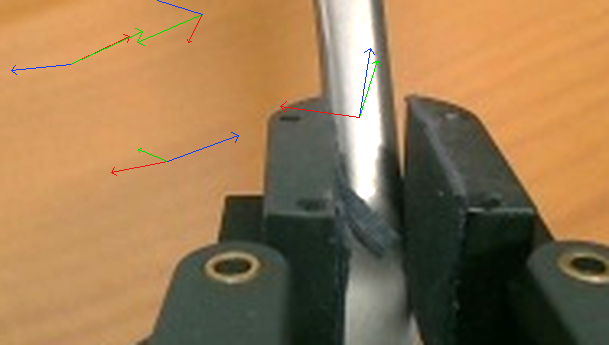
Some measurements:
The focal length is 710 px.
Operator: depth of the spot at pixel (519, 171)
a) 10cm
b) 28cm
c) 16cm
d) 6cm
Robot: c
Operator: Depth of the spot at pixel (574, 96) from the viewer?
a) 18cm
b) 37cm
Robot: a
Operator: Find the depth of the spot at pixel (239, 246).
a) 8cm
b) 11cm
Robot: a
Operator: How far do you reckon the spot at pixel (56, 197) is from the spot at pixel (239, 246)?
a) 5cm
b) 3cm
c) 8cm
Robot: c
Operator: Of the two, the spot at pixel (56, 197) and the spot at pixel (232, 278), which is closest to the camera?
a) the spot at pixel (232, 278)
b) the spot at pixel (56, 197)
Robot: a
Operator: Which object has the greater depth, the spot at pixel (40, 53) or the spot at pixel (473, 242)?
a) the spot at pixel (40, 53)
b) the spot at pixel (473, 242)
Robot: a
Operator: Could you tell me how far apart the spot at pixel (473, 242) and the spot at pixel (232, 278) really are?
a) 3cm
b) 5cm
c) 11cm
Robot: a
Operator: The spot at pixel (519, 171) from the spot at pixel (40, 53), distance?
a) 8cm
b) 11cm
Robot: b
